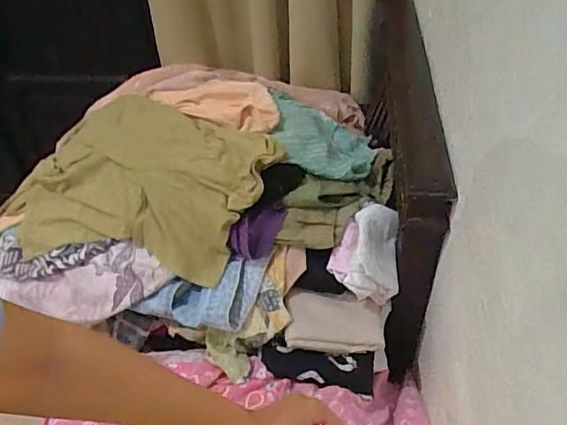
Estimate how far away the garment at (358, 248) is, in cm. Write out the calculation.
Edges: (376, 203), (377, 304)
Physical span ≈ 14.8 cm
Span in the image = √((377 - 376)² + (304 - 203)²) = 101 px
Focal length ≈ 520 px
Depth = focal length × physical span / span in the image = 520 × 14.8 / 101 = 76.2 cm
